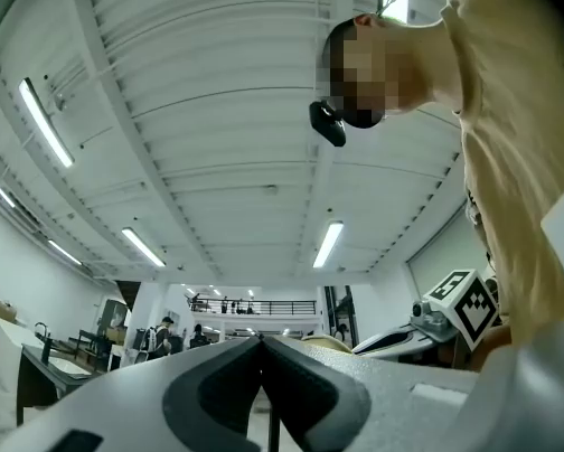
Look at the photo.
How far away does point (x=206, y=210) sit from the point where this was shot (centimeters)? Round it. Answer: ~232 cm.
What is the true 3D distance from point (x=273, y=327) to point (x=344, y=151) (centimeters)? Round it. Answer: ~565 cm.
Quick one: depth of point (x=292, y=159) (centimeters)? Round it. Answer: ~183 cm.
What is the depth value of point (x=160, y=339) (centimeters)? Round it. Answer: ~233 cm.
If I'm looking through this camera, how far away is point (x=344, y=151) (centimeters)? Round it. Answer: ~179 cm.
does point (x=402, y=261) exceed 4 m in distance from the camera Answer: No.
